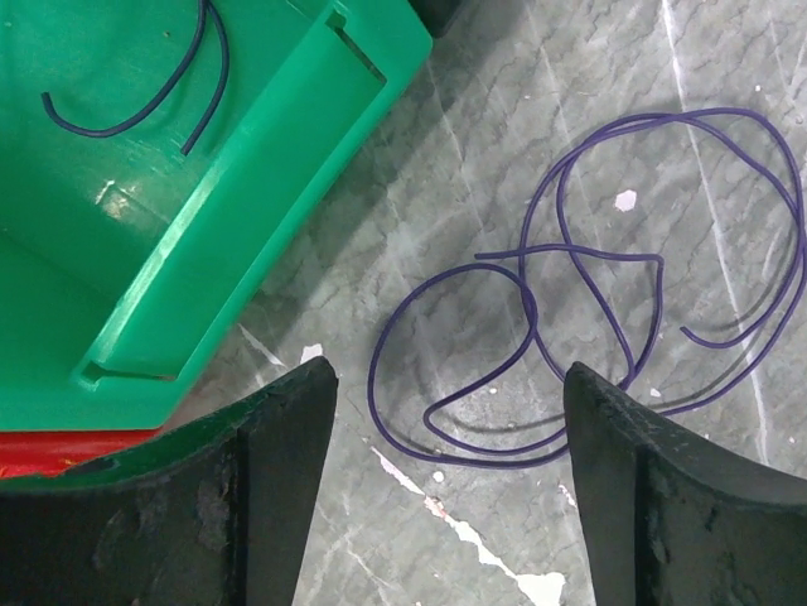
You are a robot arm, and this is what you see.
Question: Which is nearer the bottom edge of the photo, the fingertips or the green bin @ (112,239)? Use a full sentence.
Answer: The fingertips are closer to the bottom edge than the green bin @ (112,239).

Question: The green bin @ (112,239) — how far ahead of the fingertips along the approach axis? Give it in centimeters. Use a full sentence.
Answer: Only counting the approach direction, the green bin @ (112,239) is forward of the fingertip plane by 3.0 centimeters.

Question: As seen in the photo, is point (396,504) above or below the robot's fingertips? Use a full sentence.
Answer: Point (396,504) appears below the robot's fingertips in the photo.

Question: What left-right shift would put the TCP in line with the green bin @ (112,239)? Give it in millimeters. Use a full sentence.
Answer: The left/right gap between the gripper fingers and the green bin @ (112,239) measures 96 millimeters to the left.

